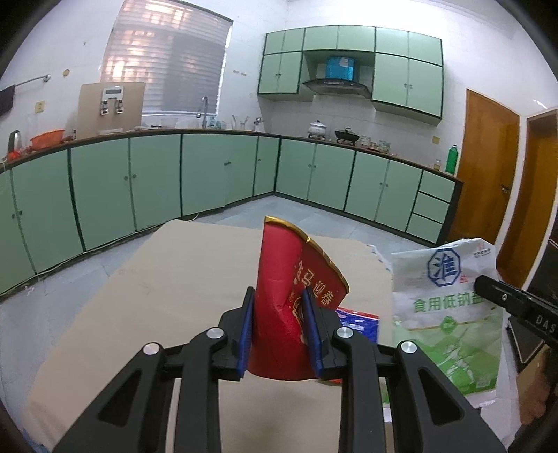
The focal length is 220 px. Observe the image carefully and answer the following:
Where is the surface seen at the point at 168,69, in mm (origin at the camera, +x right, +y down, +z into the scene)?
(-1059, -1603, 1351)

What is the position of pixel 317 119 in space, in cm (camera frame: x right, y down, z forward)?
(50.7, -158.3, 254.1)

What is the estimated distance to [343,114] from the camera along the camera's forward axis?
233.0cm

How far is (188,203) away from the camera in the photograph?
164.4cm

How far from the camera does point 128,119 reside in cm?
108.4

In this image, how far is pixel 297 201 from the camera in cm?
255.7

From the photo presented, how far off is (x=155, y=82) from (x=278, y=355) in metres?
2.236

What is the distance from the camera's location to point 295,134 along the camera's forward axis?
2779mm

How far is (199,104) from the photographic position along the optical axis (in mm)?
1828

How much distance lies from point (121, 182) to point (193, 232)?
1.089 meters

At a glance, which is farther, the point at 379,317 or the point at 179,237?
the point at 179,237

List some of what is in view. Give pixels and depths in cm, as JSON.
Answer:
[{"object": "blue-and-red wrapper", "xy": [359, 322], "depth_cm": 27.6}, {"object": "tan table", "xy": [167, 279], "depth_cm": 32.1}, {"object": "red packet", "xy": [293, 279], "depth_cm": 10.3}]

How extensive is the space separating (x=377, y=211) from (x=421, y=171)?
2.107ft

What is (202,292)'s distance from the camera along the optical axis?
311 mm

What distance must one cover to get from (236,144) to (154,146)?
83.2 centimetres

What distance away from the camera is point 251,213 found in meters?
2.049

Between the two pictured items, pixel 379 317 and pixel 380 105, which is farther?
pixel 380 105

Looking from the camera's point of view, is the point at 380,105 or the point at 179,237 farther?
the point at 380,105
